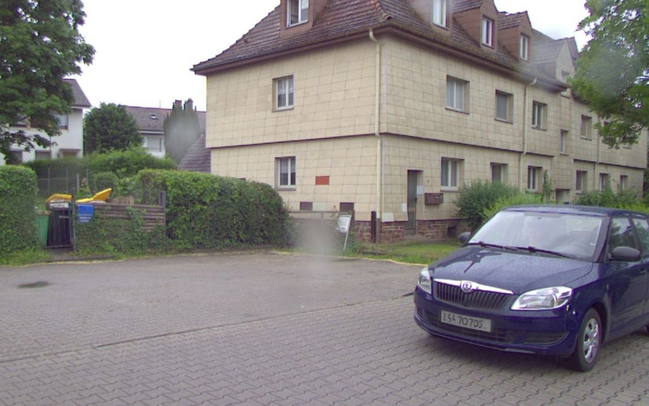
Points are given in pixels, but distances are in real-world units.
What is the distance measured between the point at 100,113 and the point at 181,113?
56.3 feet

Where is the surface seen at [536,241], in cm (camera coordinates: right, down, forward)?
(251, 45, 757)

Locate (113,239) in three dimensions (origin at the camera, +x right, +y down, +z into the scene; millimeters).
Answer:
(-5068, 838, 13721)

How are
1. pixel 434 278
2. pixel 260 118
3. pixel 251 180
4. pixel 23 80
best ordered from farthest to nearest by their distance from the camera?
pixel 23 80 → pixel 260 118 → pixel 251 180 → pixel 434 278

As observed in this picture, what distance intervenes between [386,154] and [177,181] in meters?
6.29

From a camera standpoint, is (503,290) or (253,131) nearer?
(503,290)

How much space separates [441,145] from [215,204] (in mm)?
8248

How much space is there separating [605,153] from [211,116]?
2118 cm

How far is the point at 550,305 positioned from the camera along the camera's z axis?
5.58 m

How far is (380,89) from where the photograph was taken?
17.8 meters

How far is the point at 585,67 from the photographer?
15.2m

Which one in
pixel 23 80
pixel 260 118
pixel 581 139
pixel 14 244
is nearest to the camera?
pixel 14 244

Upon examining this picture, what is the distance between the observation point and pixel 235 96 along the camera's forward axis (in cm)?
2179

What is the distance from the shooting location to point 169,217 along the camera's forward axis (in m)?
15.5

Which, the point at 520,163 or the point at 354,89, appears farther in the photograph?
the point at 520,163

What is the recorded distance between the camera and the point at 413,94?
1876 cm

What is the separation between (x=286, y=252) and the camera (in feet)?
53.6

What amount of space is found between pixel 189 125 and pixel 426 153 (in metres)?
20.8

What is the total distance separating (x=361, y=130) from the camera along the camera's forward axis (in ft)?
59.9

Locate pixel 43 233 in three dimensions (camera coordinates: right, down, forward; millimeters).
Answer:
(-6616, 690, 13212)

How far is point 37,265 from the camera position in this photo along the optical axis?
37.0 feet

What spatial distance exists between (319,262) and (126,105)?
42.4 m

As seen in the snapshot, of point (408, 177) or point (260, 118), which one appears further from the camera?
point (260, 118)
